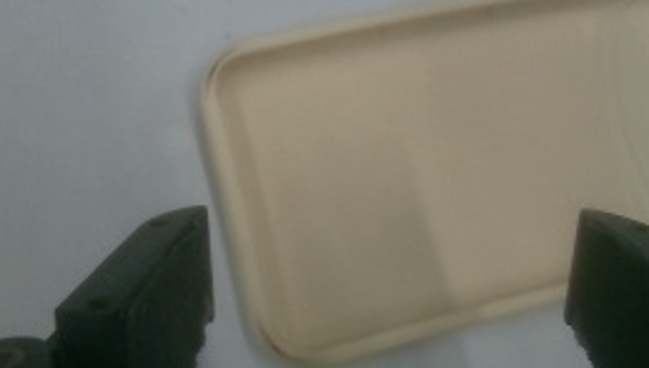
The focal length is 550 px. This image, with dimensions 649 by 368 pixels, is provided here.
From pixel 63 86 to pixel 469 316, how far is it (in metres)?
0.119

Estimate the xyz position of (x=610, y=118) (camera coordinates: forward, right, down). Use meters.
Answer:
(0.156, 0.083, -0.019)

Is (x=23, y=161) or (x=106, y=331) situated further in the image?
(x=23, y=161)

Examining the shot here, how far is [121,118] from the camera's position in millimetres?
139

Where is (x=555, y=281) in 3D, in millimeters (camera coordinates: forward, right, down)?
(148, 64, 27)

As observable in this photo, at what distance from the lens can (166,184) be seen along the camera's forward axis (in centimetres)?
13.8

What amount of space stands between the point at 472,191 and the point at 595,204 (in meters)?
0.037

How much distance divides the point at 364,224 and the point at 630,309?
0.241 feet

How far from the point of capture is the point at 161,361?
75 mm

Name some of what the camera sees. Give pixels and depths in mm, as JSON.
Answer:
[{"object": "case", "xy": [512, 176], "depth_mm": 150}]

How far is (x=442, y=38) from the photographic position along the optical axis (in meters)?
0.152

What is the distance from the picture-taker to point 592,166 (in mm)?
153

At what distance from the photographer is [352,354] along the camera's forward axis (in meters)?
0.138

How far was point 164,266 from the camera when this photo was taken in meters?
0.078

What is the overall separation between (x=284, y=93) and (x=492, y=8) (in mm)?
65

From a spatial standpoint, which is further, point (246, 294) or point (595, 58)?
point (595, 58)

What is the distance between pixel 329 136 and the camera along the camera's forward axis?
0.145 meters

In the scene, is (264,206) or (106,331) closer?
(106,331)
